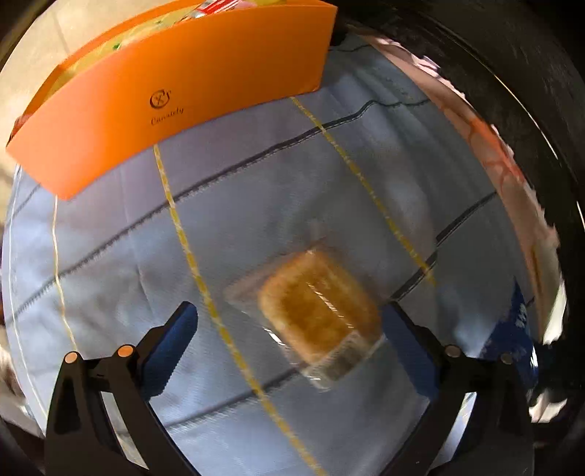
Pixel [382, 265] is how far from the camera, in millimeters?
about 162 mm
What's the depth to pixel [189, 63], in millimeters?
about 131 mm
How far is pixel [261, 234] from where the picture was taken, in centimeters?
about 16.0 cm
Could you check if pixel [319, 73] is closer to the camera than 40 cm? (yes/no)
yes
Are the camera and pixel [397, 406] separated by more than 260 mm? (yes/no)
no
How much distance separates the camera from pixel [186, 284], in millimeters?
about 148 mm
